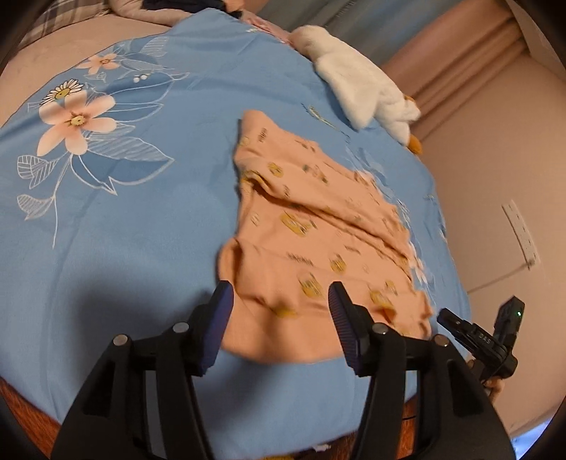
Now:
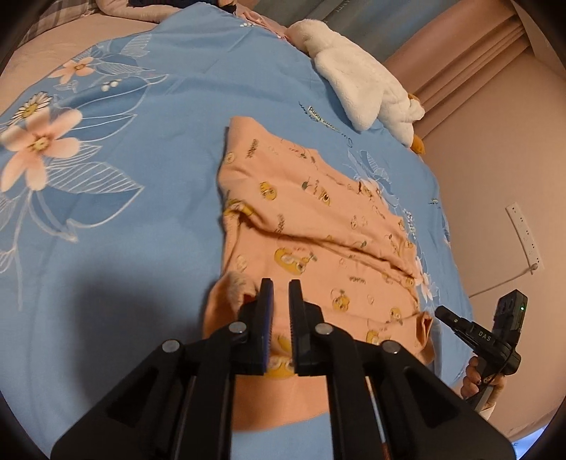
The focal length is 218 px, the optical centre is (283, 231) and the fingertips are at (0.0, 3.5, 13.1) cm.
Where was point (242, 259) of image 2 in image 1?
[255, 217]
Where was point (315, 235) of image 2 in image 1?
[315, 206]
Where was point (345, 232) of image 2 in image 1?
[341, 207]
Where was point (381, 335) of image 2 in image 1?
[378, 301]
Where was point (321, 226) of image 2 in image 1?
[320, 201]
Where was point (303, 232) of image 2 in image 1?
[305, 202]
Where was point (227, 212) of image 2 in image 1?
[243, 180]
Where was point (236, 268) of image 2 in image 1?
[250, 222]
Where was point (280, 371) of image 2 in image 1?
[287, 309]
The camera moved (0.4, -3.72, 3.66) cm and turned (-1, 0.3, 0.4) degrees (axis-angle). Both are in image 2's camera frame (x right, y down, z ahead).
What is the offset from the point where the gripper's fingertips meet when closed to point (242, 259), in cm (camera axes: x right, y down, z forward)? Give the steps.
Same point in image 1: (255, 217)
Lens distortion: small
With the camera's turn undone = (255, 217) rotated by (1, -0.3, -0.4) degrees = (254, 213)
Parallax in y = 213 - 259 = -46 px
Pixels from centre = 213 - 231 = -18 px
Depth = (focal length * move down - pixels from centre * move ahead) / parallax = (218 * (-3.72) - (-18) * 3.66) / (-46) = (-810.96 - (-65.88)) / (-46) = -745.08 / (-46) = 16.2 cm
Right of the camera ~ -3.2 cm
Down from the camera ~ 2.2 cm
From the fingertips = (right, down, depth) - fingertips = (-3.2, 2.2, 16.2) - (0.0, 3.5, 13.1) = (-3.2, -1.3, 3.1) cm
Would the fingertips close on that exact spot? no
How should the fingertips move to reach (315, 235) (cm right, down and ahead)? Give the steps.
Same point in image 1: (315, 206)
Lens distortion: small
With the camera's turn undone = (315, 206) rotated by (1, -0.3, -0.4) degrees = (314, 202)
Parallax in y = 202 - 235 = -33 px
Pixels from centre = 202 - 231 = -29 px
Depth = (focal length * move down - pixels from centre * move ahead) / parallax = (218 * (-3.72) - (-29) * 3.66) / (-33) = (-810.96 - (-106.14)) / (-33) = -704.82 / (-33) = 21.4 cm
Right of the camera = (x - centre x) * depth / focal length = (315 - 283) * 21.4 / 218 = 3.1 cm
Down from the camera = (y - centre y) * depth / focal length = (235 - 231) * 21.4 / 218 = 0.4 cm
From the fingertips = (right, down, depth) - fingertips = (3.1, 0.4, 21.4) - (0.0, 3.5, 13.1) = (3.1, -3.1, 8.3) cm
Would the fingertips close on that exact spot? no
